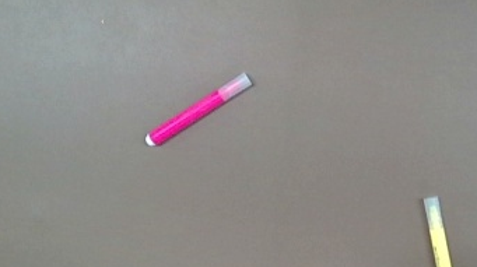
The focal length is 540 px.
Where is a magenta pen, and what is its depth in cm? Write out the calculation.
Position in the image: (239, 84)
Endpoints: (147, 143), (248, 78)
Size in the image = √((248 - 147)² + (143 - 78)²) = 120 px
True size ≈ 13.5 cm
Depth = focal length × true size / size in the image = 540 × 13.5 / 120 = 60.8 cm
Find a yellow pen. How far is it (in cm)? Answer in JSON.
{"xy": [432, 203], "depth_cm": 60.0}
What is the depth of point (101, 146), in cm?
61.8
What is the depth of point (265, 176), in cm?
61.1
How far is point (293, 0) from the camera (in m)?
0.597
